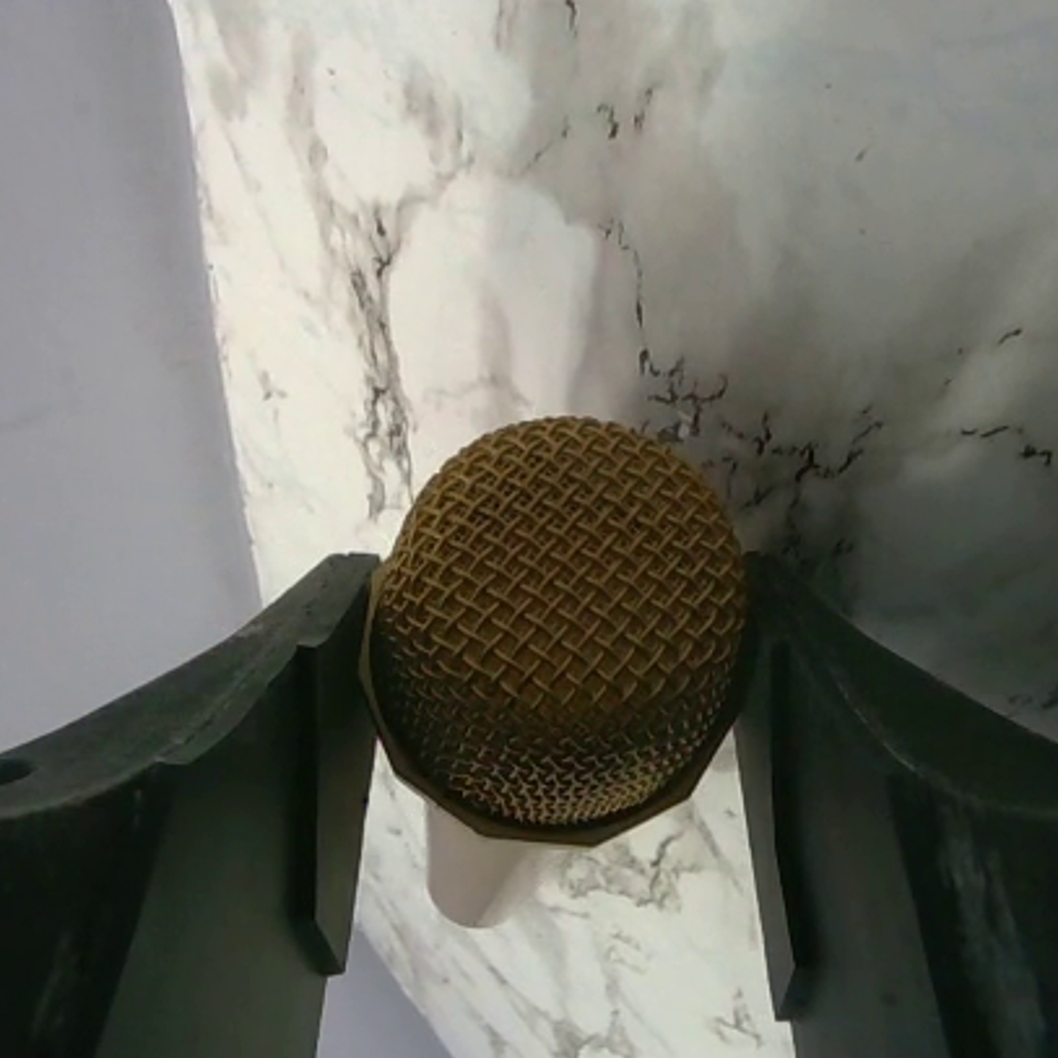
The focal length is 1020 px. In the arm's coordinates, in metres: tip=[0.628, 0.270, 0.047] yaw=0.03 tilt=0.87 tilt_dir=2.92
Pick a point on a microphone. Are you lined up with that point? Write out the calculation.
Microphone: at (554, 656)
Where the gripper would land if lowered straight down: (676, 510)
Error right in the picture ≈ 0.022 m, ignoring height (the point only appears left of the landing spot because of the viewpoint)
Error up in the picture ≈ 0.017 m, ignoring height (the point only appears below the landing spot because of the viewpoint)
Picture right, in the arm's axes = (cos(yaw), sin(yaw)) = (cos(0.03), sin(0.03)) = (1.000, 0.030)
Picture up, in the arm's axes = (-sin(yaw), cos(yaw)) = (-0.030, 1.000)
Move = error right · picture right + error up · picture up = 0.022 · (1.000, 0.030) + 0.017 · (-0.030, 1.000) = (0.021, 0.018) m
Target = tip + move = (0.628, 0.270) + (0.021, 0.018) = (0.649, 0.288) m
Distance to move = √(0.021² + 0.018²) = 0.028 m
Lined up (within 0.02 m)? 0.028 ≥ 0.02, so no
